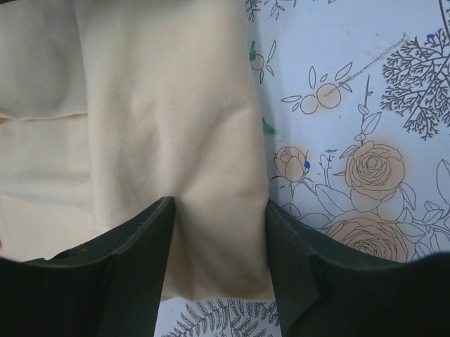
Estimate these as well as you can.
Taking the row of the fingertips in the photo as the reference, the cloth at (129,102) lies above it.
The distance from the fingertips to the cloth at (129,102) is 7 cm.
